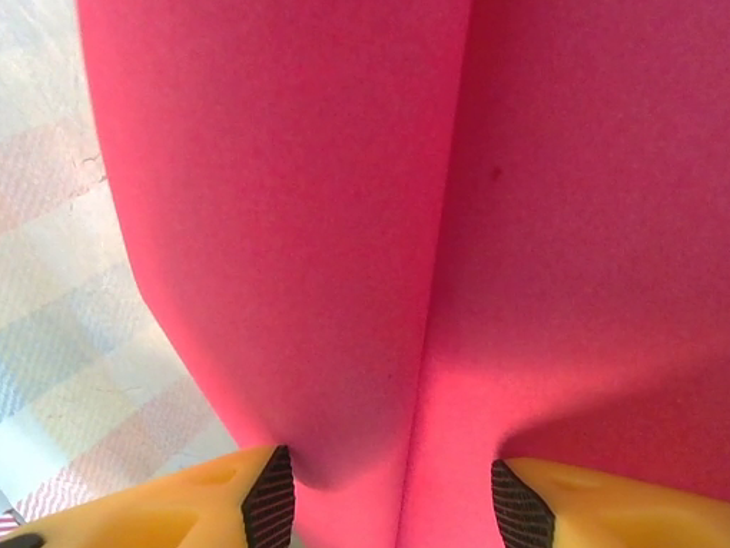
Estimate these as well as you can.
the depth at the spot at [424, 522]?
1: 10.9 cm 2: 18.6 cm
1
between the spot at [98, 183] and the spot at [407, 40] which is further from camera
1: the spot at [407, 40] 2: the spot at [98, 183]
2
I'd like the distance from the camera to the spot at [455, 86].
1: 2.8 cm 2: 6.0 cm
2
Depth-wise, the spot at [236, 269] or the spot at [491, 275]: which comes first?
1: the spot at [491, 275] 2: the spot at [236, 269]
1
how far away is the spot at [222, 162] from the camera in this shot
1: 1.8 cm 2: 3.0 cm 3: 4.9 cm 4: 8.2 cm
4
